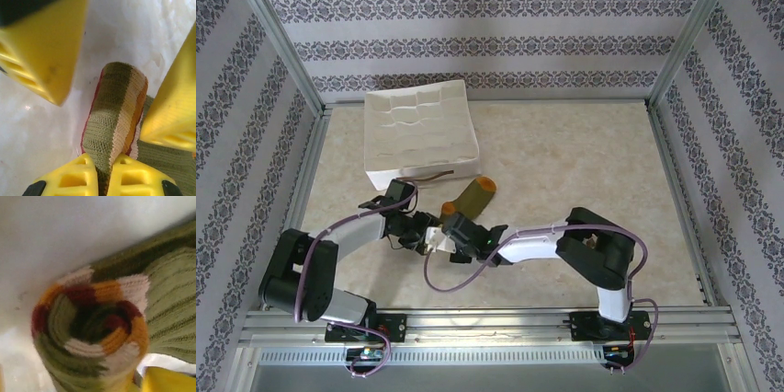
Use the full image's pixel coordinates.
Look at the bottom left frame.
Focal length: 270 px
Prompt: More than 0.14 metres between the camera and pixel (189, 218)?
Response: No

